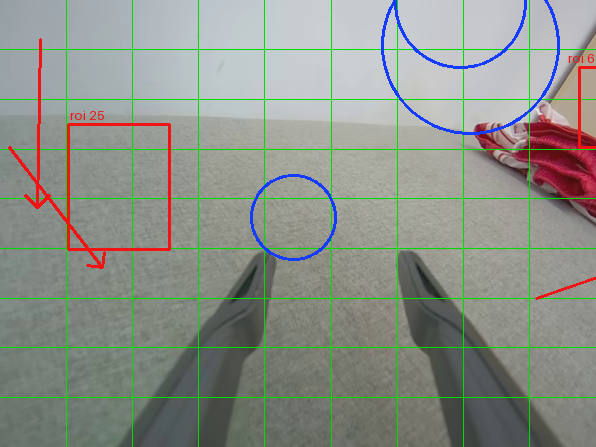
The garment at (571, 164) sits 0.271 m from the camera.
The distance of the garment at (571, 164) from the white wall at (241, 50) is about 0.427 m.
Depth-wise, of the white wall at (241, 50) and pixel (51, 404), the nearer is pixel (51, 404).
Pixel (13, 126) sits 0.180 m from the camera.
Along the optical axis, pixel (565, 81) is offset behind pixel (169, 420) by 0.939 m.
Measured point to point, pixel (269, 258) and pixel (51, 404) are 0.065 m apart.
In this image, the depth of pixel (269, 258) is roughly 0.099 m.
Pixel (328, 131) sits 0.279 m from the camera.
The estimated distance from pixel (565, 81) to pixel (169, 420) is 1.490 m.
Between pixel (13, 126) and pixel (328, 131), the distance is 0.218 m.
